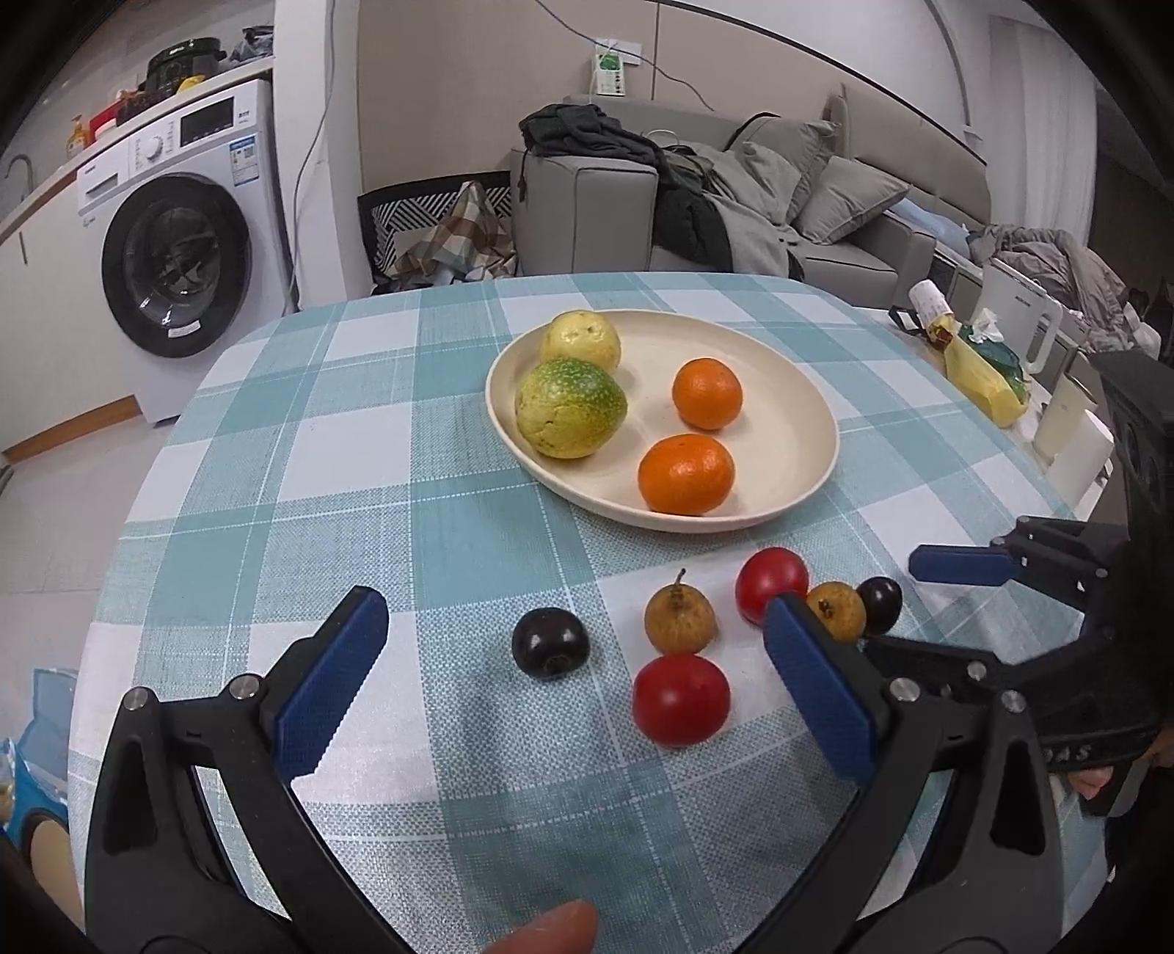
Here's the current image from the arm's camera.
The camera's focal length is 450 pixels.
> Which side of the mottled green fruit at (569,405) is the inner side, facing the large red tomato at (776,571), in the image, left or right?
right
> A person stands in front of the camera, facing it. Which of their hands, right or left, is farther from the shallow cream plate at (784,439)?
right
